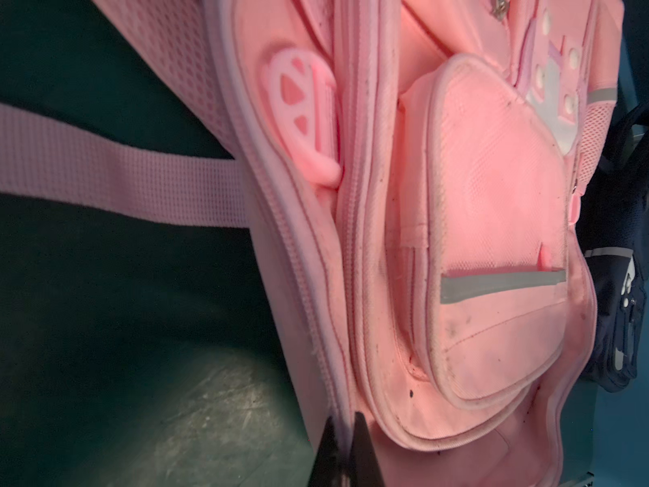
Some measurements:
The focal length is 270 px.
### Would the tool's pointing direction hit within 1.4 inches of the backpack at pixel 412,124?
No

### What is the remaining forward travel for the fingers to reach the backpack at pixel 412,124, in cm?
About 5.8 centimeters

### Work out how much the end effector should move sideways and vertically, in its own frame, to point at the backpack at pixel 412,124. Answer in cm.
2.7 centimeters to the right / 8.3 centimeters up

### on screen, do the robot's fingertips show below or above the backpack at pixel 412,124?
Below

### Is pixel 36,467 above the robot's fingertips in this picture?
No

